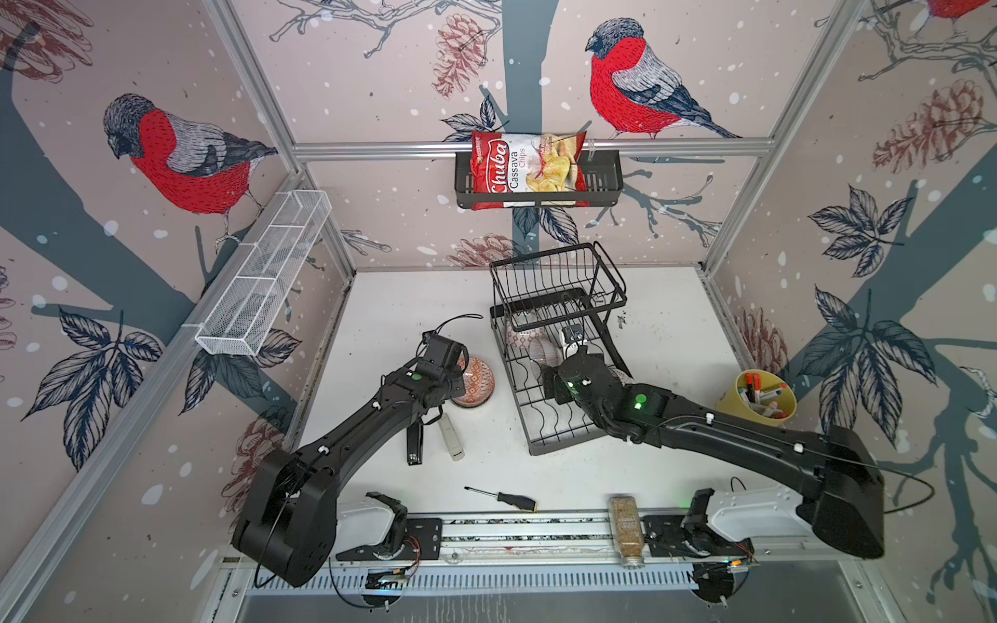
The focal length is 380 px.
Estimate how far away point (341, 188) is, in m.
1.056
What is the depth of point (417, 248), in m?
1.220
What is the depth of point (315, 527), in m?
0.409
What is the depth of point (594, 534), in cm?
76.3
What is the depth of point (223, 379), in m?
0.747
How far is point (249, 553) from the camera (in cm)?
41.7
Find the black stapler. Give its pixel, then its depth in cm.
(413, 430), 84.5 cm
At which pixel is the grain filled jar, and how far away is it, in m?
(625, 530), 0.713 m
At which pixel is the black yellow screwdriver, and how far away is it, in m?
(528, 504), 0.774 m
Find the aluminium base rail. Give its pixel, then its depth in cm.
(566, 554), 73.6 cm
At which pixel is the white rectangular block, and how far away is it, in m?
(455, 447), 0.831 m
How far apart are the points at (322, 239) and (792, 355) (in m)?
1.302
